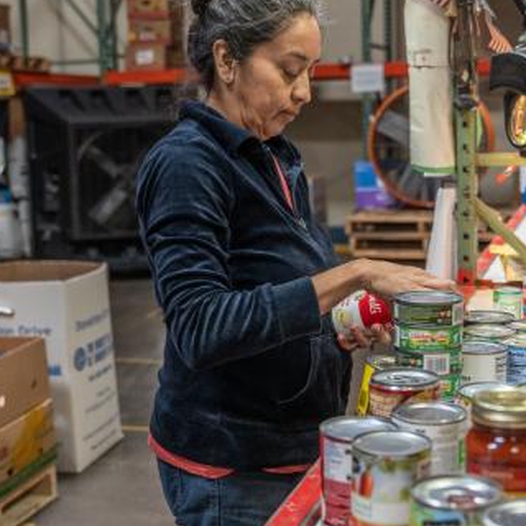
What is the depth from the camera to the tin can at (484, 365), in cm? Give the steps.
Edge pixels: (461, 362), (507, 362)
True size parallel to the image plane: about 7.5 cm
Apparent size = 507 - 461 = 46 px
Focal length: about 1030 px
Depth = focal length * true size / apparent size = 1030 * 7.5 / 46 = 167.9 cm
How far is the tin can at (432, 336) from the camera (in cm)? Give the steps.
Edge pixels: (393, 337), (462, 339)
True size parallel to the image plane: about 10.7 cm
Apparent size = sqrt((462 - 393)^2 + (339 - 337)^2) = 69 px
Depth = focal length * true size / apparent size = 1030 * 10.7 / 69 = 159.7 cm
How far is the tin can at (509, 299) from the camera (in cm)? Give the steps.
Edge pixels: (514, 285), (514, 319)
True size parallel to the image plane: about 7.4 cm
Apparent size = 319 - 285 = 34 px
Depth = focal length * true size / apparent size = 1030 * 7.4 / 34 = 224.2 cm
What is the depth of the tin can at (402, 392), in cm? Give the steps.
Edge pixels: (368, 392), (440, 392)
True size parallel to the image plane: about 10.0 cm
Apparent size = 440 - 368 = 72 px
Depth = focal length * true size / apparent size = 1030 * 10.0 / 72 = 143.1 cm
